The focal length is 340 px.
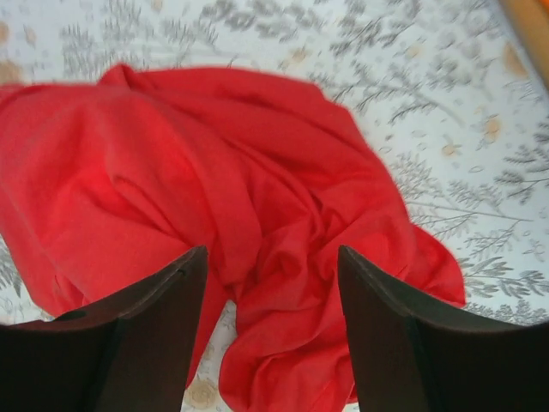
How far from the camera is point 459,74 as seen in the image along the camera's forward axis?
285 millimetres

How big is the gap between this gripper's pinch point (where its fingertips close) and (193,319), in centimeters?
4.4

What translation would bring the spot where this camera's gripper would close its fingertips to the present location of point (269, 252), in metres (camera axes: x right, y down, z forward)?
(-0.002, 0.012, 0.098)

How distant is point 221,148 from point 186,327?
159 millimetres

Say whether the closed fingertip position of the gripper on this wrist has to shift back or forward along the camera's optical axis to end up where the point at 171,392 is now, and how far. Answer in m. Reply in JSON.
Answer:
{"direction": "back", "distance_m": 0.050}

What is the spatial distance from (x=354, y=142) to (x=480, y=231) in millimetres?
139

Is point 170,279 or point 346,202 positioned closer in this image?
point 170,279

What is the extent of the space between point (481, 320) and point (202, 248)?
0.340 feet

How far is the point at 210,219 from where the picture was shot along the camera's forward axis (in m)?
0.246

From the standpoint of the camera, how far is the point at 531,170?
0.935 feet

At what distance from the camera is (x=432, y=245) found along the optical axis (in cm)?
27.6

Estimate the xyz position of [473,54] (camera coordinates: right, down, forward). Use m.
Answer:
(0.170, -0.132, 0.284)

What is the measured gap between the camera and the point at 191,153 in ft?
0.773

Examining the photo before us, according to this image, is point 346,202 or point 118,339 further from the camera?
point 346,202

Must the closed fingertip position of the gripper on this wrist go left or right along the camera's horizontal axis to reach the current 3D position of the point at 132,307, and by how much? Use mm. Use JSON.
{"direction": "left", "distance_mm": 33}

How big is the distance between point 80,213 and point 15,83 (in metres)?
0.169

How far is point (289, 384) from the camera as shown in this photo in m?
0.243

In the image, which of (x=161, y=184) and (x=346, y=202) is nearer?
(x=161, y=184)

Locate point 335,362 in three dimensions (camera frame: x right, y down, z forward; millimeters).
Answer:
(44, 111, 244)

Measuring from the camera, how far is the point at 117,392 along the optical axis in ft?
0.225

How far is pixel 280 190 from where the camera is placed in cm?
24.9

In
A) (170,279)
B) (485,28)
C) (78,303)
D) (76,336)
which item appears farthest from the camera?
(485,28)

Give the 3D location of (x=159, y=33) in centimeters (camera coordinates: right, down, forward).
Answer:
(-10.1, -15.4, 29.1)

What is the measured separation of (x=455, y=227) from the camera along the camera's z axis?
0.288 meters

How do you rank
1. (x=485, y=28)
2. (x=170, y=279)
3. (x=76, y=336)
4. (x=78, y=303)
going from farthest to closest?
(x=485, y=28) > (x=78, y=303) > (x=170, y=279) > (x=76, y=336)

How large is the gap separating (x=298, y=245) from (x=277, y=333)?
6.6 cm

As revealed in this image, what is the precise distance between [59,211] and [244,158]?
0.432ft
